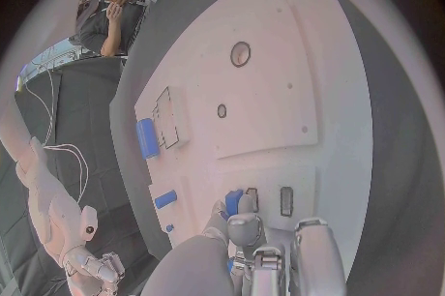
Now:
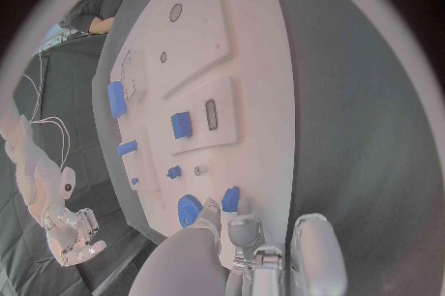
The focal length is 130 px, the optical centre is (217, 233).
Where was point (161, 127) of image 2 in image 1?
[211, 187]
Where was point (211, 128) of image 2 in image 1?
[283, 213]
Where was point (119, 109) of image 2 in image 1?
[151, 151]
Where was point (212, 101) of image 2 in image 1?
[290, 189]
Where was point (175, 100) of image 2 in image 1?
[235, 165]
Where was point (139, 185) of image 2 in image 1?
[175, 233]
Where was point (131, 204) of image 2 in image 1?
[156, 239]
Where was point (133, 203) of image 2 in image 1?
[159, 239]
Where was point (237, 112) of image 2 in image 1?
[314, 207]
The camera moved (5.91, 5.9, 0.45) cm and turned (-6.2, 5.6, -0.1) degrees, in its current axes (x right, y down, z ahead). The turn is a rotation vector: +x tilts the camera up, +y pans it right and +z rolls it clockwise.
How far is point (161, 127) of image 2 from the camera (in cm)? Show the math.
Match in image 1: (211, 187)
Lens distortion: too large to triangulate
Depth by eye ≈ 16.0 cm
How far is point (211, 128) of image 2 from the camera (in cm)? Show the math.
Match in image 1: (283, 213)
Lens distortion: too large to triangulate
Depth by eye ≈ 11.7 cm
